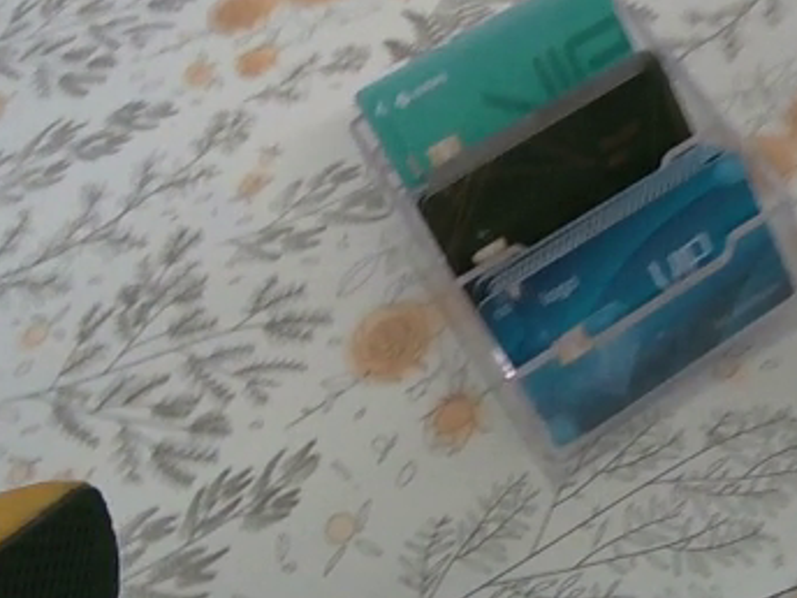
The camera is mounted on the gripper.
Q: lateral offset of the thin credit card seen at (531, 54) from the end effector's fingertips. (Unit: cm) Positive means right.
-0.4
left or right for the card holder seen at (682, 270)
right
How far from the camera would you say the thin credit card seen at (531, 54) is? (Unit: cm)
30.4
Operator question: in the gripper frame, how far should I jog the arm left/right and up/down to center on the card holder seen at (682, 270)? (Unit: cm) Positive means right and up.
[4.4, -7.5]
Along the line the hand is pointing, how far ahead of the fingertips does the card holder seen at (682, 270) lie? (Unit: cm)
17.7
